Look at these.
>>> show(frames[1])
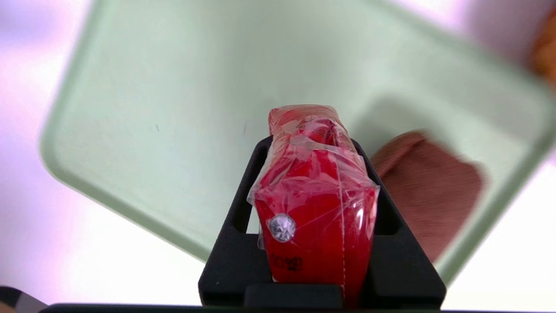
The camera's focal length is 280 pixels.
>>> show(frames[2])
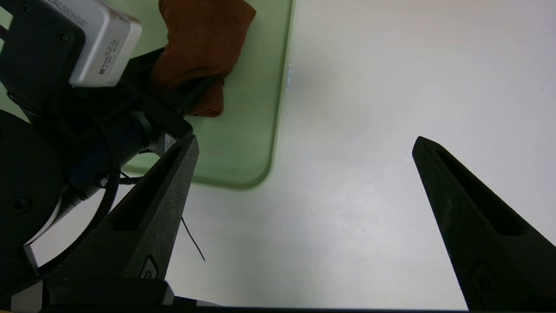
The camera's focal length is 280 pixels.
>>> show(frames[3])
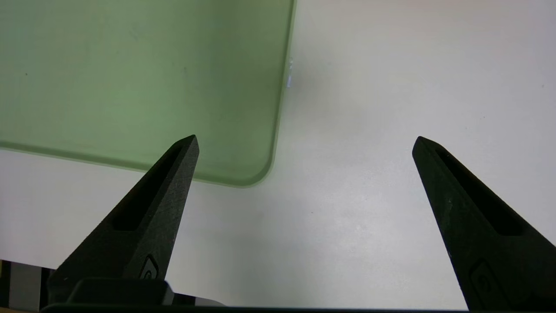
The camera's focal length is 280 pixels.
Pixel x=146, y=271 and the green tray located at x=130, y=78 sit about 29.1 centimetres from each other.
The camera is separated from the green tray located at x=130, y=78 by 30.5 centimetres.
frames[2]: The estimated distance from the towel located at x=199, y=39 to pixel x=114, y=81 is 9.7 centimetres.
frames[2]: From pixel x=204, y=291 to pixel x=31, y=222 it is 23.0 centimetres.
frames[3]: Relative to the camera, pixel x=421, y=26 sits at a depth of 27.9 centimetres.
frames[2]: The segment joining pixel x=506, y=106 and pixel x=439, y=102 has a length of 6.5 centimetres.
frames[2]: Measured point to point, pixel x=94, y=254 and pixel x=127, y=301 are 1.7 centimetres apart.
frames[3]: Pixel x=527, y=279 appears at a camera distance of 6.1 centimetres.
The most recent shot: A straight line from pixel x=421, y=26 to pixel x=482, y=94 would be 9.1 centimetres long.
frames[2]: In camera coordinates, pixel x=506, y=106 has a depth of 27.9 centimetres.
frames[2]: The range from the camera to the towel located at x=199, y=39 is 23.4 centimetres.
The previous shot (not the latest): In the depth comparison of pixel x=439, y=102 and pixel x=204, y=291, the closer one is pixel x=439, y=102.
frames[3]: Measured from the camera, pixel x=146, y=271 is 7.1 centimetres away.
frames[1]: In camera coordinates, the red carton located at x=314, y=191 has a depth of 6.1 centimetres.
